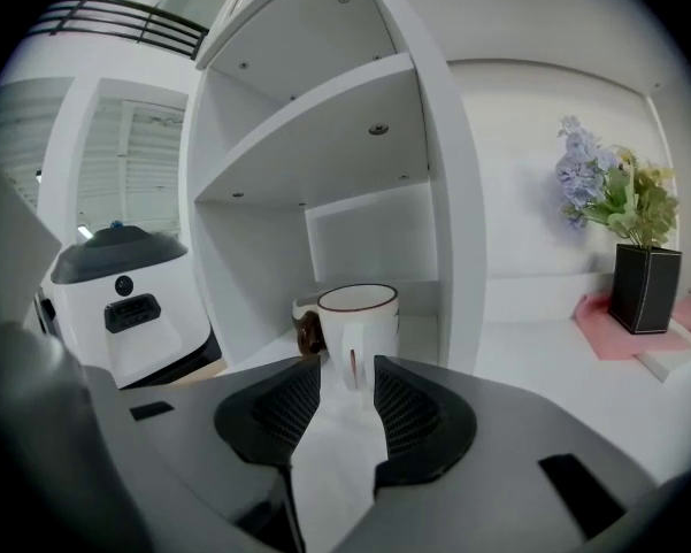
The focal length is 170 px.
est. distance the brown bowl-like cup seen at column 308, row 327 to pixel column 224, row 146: 0.29 m.
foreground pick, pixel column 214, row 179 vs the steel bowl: Not in this picture.
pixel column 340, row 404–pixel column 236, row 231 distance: 0.26 m.
